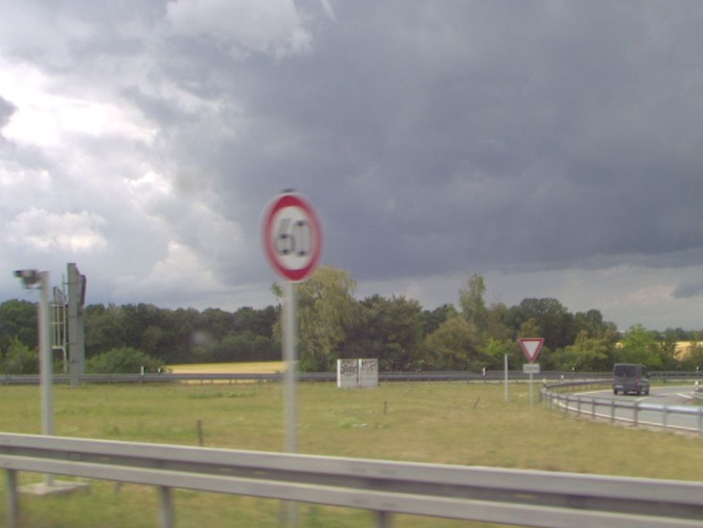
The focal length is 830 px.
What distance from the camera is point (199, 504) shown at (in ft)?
32.8

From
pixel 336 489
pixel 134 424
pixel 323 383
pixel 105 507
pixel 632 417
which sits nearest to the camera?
pixel 336 489

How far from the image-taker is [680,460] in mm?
15392

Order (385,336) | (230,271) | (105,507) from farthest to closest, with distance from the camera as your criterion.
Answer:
(385,336) > (105,507) > (230,271)

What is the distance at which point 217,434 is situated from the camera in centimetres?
1936

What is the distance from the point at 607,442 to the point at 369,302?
2282 inches

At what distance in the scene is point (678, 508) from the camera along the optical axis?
32.1 ft

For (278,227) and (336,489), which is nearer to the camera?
(336,489)

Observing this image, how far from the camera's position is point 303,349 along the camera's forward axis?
78009 mm

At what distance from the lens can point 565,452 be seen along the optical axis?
16314 millimetres

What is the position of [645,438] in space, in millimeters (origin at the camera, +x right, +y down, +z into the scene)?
(7955, 4510, 21762)

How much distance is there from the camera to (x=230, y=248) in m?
7.03

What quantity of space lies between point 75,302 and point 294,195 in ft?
160

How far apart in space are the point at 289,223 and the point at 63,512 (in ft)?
11.4

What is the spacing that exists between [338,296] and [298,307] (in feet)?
13.5

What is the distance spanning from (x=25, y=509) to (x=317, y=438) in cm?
1088

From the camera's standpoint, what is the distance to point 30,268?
10.1m

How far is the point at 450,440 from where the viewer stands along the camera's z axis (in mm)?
19360

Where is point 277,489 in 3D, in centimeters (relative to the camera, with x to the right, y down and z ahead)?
(-50, 147, 553)

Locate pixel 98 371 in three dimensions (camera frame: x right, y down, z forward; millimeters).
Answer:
(-19150, 7853, 63454)

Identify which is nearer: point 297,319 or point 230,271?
point 230,271

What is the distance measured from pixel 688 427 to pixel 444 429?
328 inches

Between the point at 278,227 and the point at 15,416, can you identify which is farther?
the point at 15,416
